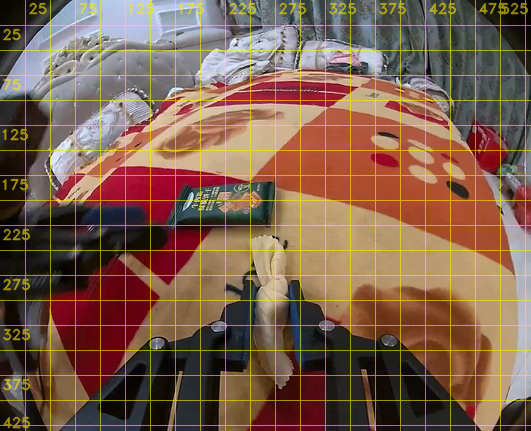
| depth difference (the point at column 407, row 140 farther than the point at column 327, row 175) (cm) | 3.4 |
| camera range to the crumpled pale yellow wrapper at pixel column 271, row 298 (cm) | 10.8 |
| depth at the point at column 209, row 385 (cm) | 4.9 |
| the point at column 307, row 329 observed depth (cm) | 7.7 |
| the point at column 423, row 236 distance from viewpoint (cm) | 13.2 |
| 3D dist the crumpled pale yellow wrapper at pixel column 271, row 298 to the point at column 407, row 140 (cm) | 29.0 |
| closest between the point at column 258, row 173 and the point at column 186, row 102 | point at column 258, row 173 |
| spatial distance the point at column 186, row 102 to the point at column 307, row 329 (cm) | 86.0 |
